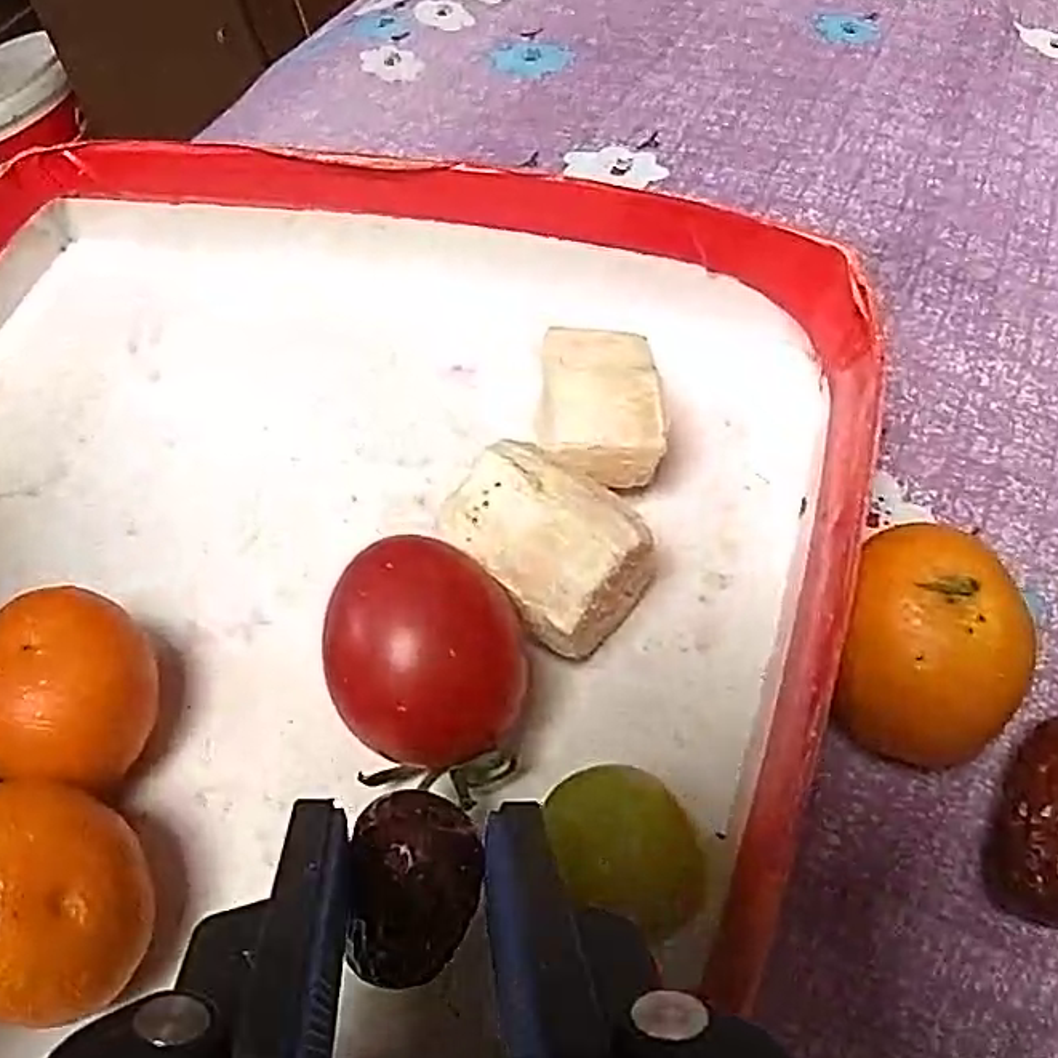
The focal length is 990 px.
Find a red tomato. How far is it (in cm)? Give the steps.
Position in the image: (421, 647)
Endpoints: (320, 653), (527, 653)
Size in pixels = 527 − 320 = 207 px
Real size ≈ 2.9 cm
Depth = focal length × real size / size in pixels = 990 × 2.9 / 207 = 13.9 cm
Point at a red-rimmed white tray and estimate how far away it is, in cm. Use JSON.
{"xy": [845, 375], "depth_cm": 16.0}
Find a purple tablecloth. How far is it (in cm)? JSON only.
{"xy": [1021, 247], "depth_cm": 19.2}
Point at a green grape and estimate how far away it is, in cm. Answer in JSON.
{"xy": [621, 847], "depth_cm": 12.2}
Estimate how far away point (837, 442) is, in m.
0.154
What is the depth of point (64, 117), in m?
1.547
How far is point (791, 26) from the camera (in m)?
0.264
